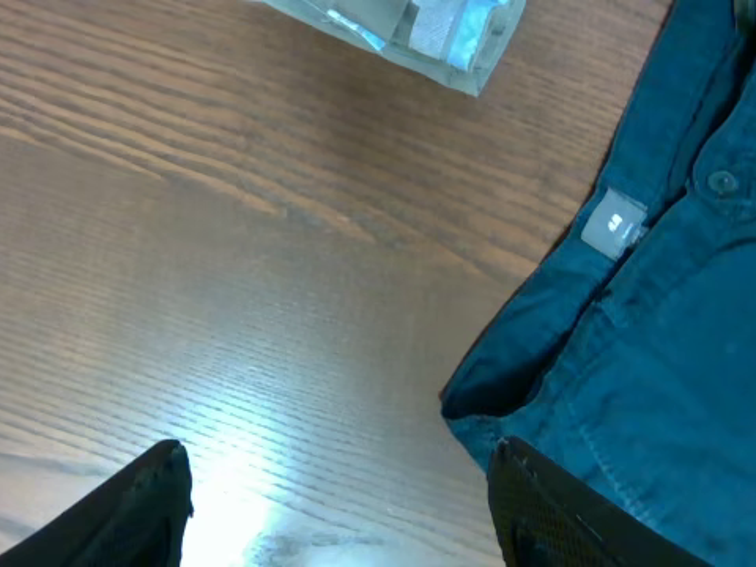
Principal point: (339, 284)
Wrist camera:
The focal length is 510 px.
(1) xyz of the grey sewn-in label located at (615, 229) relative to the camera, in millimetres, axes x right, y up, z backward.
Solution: (177, 36, -328)
